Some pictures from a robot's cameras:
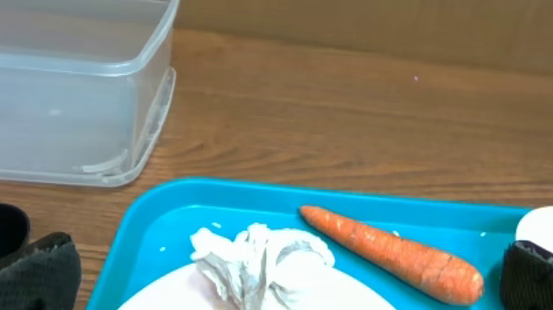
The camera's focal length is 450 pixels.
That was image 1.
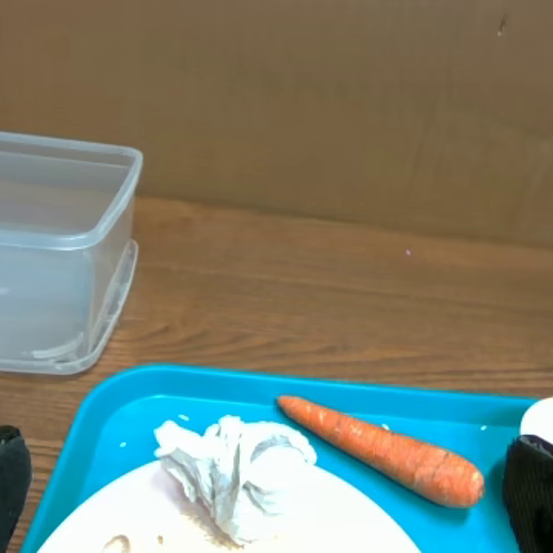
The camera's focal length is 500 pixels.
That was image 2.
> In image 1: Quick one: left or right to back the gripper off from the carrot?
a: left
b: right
a
